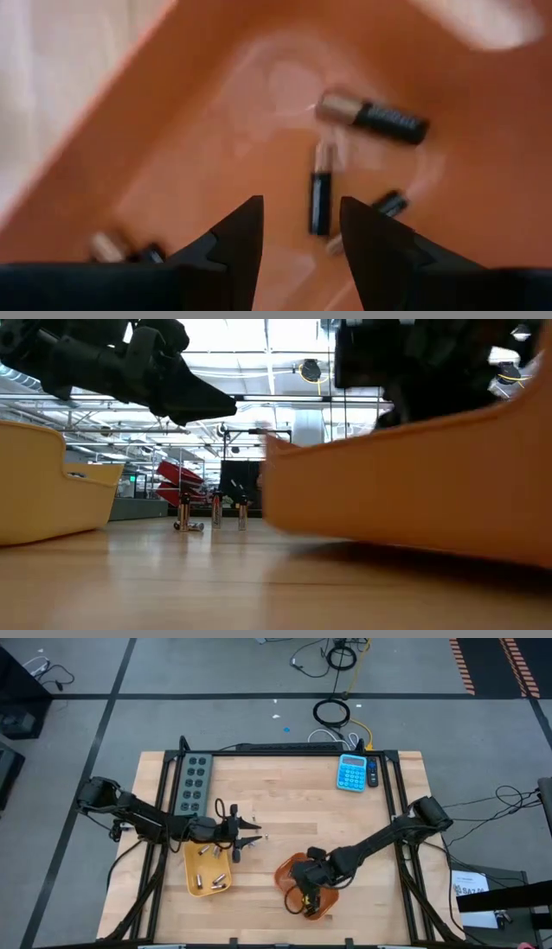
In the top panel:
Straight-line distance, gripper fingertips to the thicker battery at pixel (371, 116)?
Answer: 2.2 inches
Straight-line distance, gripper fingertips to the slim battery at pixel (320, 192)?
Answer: 1.1 inches
